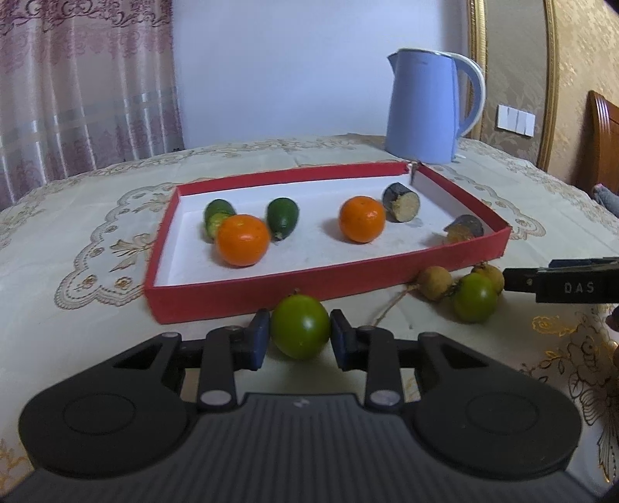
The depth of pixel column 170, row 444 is 4.2 centimetres.
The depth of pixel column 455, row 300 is 17.6 centimetres.
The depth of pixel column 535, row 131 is 76.2 centimetres.
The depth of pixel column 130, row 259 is 24.5 centimetres.
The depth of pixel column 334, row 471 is 4.0 centimetres.
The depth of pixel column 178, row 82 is 108.3 centimetres.
